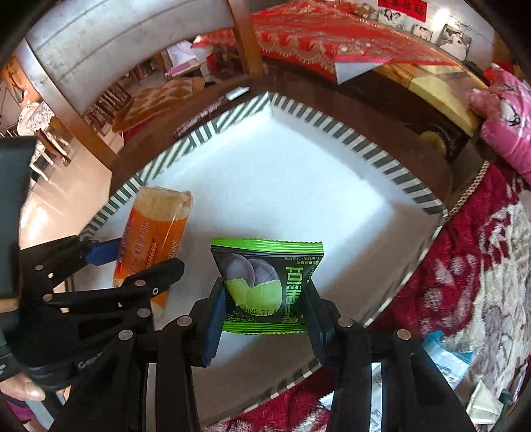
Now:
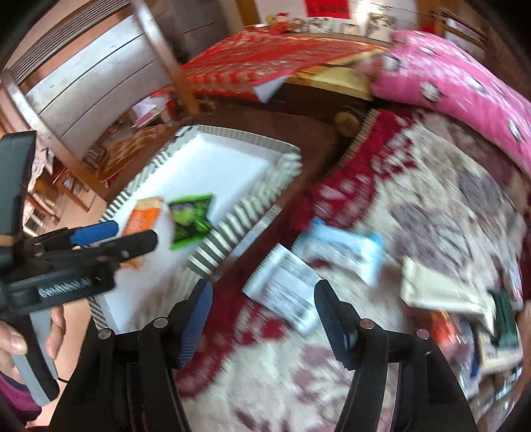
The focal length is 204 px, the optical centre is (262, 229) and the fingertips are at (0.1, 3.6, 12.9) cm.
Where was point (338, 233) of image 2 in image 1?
[445, 352]
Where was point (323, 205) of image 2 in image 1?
[435, 294]
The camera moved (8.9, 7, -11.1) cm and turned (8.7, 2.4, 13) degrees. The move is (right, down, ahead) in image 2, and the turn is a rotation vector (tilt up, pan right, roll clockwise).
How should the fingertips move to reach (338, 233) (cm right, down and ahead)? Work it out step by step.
Match in image 1: (445, 352)
Lens distortion: too large to triangulate
Depth ≈ 18.3 cm
Right of the camera ≈ 7.2 cm
Down from the camera ≈ 0.4 cm
From the fingertips = (right, down, depth) - fingertips = (7.2, 0.4, 18.3) - (0.1, 3.6, 12.9) = (7.1, -3.2, 5.4) cm
If I closed now, would that point be between the fingertips? no
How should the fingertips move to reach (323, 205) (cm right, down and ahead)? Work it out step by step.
Match in image 1: (435, 294)
Lens distortion: too large to triangulate
Depth ≈ 23.8 cm
Right of the camera ≈ 7.4 cm
Down from the camera ≈ -2.8 cm
From the fingertips = (right, down, depth) - fingertips = (7.4, -2.8, 23.8) - (0.1, 3.6, 12.9) = (7.3, -6.4, 10.9) cm
If I closed now, would that point be between the fingertips? no
